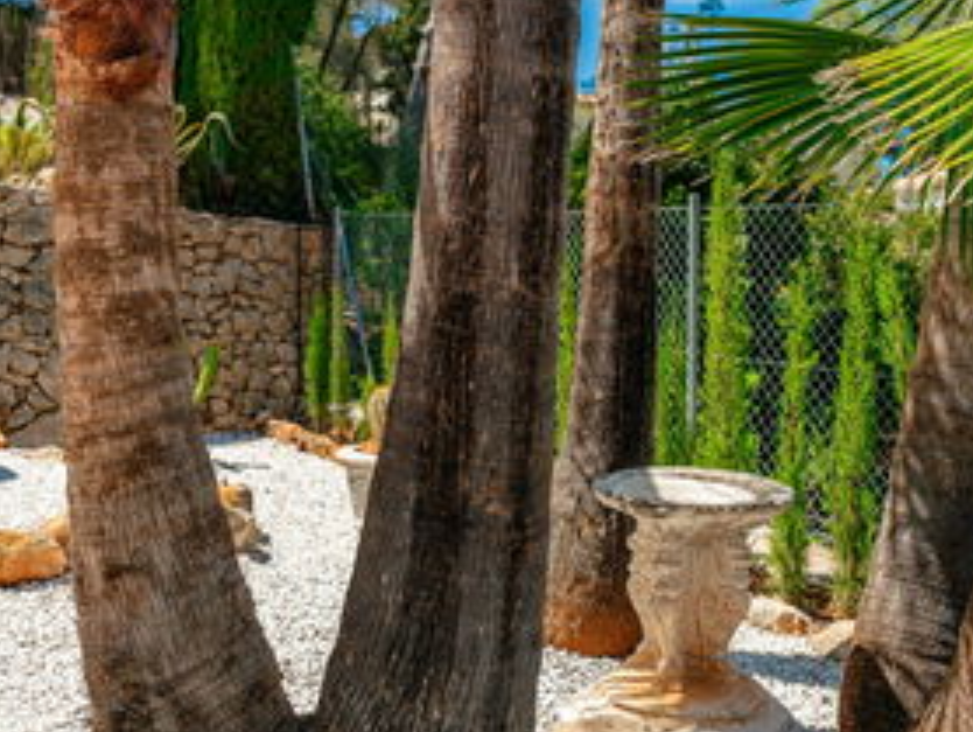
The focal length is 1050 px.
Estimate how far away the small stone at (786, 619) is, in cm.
434.4
